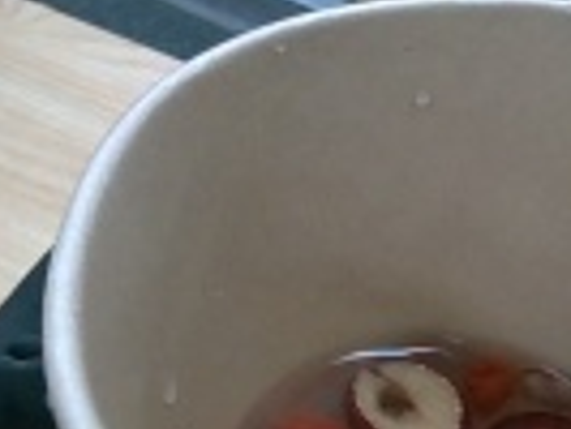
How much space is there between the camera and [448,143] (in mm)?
112

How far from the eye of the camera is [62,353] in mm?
68

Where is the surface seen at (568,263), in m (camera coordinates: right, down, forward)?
(0.037, 0.006, 0.118)

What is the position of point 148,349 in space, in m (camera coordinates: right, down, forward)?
(-0.012, 0.013, 0.089)

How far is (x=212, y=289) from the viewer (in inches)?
3.94

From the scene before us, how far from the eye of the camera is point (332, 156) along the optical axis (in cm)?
10.8

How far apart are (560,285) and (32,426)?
0.07 meters

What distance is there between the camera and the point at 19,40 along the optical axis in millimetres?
504

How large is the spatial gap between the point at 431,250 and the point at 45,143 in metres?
0.34

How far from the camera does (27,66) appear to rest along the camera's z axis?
1.592ft

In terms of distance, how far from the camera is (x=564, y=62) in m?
0.10

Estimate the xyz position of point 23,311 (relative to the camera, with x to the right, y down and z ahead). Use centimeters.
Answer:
(-2.2, 0.8, 8.4)

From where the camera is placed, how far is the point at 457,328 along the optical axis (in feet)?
0.43

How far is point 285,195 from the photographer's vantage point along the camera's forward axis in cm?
10.6
